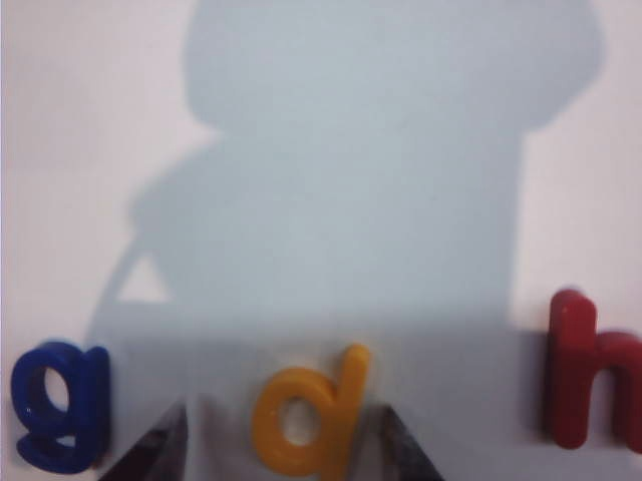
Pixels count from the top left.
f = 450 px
<question>Let me know the depth of the point at (287, 435). Answer in inches. A rough figure will do. Write numbers in words.</question>
<answer>Four inches.</answer>
<question>Distance from camera to the point at (93, 37): does it exceed 1.7 inches? Reply YES or NO.</question>
<answer>YES.</answer>
<question>Less than 8.9 inches between the lens and the point at (156, 149)? Reply YES or NO.</question>
<answer>YES.</answer>
